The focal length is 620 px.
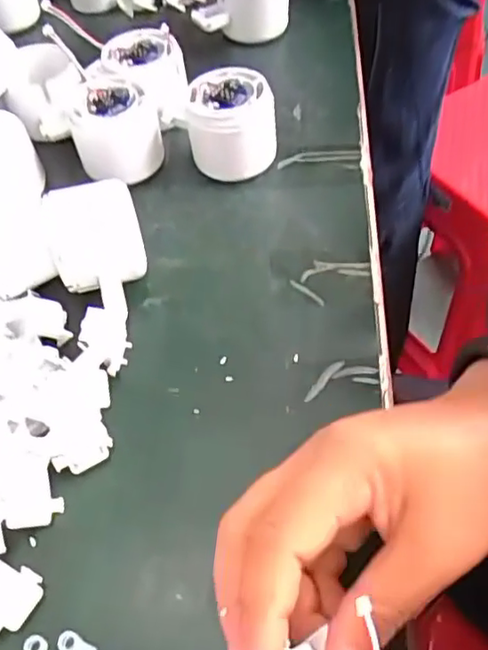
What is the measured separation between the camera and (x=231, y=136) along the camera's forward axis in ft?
1.318

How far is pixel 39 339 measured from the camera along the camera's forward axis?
1.147 ft

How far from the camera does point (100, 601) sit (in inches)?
10.70

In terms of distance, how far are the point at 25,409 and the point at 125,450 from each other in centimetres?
5.6

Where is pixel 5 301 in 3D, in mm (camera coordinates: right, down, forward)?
(-140, -13, 367)

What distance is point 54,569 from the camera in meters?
0.281

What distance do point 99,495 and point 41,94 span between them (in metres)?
0.292

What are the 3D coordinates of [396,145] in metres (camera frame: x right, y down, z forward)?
(0.192, -0.226, 0.797)

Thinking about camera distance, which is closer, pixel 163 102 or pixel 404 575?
pixel 404 575

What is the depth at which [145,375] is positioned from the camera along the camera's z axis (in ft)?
1.121

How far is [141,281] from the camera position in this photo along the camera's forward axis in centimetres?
38.1

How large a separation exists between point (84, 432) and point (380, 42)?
531 millimetres

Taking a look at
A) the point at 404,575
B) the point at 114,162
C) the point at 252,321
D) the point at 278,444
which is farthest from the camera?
the point at 114,162

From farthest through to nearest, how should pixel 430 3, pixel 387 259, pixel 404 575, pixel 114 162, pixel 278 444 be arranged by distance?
1. pixel 387 259
2. pixel 430 3
3. pixel 114 162
4. pixel 278 444
5. pixel 404 575

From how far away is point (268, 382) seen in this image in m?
0.334

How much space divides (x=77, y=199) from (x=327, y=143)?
0.606 feet

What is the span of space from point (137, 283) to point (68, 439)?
4.35 inches

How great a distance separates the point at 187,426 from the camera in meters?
0.322

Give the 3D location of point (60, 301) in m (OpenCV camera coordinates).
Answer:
(-0.109, -0.014, 0.371)

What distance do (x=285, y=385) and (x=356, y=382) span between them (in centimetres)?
3.7

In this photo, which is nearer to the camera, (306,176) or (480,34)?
(306,176)

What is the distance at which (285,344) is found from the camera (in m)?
0.347

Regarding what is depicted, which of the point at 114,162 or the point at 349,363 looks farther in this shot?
the point at 114,162
